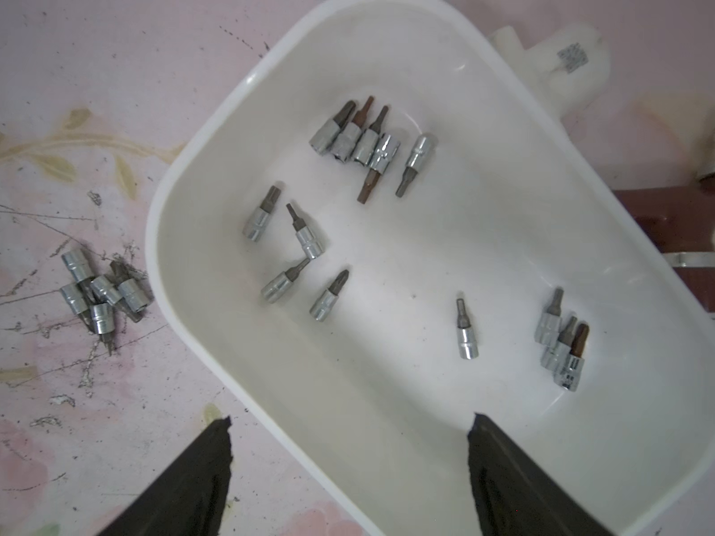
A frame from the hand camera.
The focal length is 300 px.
Estimate the camera's range to the spot at pixel (184,326).
12 cm, roughly.

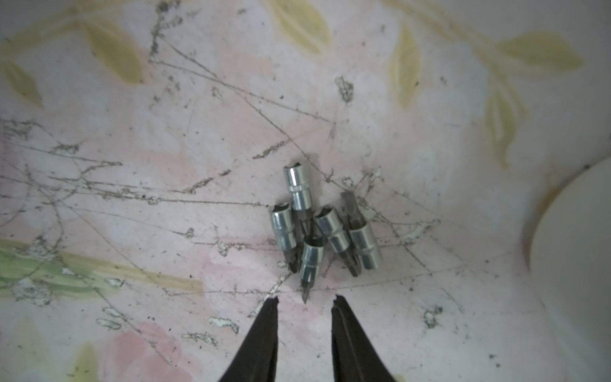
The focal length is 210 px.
Estimate the camera's range to the spot at pixel (308,97).
9 cm, roughly.

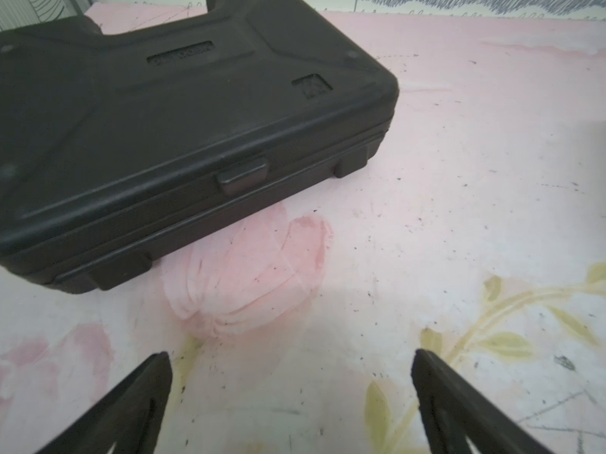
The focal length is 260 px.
Estimate the camera's range to the spot at pixel (146,185).
11 cm, roughly.

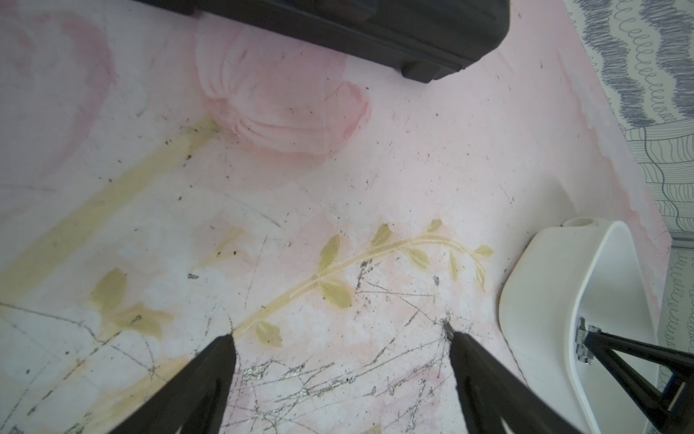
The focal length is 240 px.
Estimate the camera's range to the spot at pixel (118,84).
12 cm, roughly.

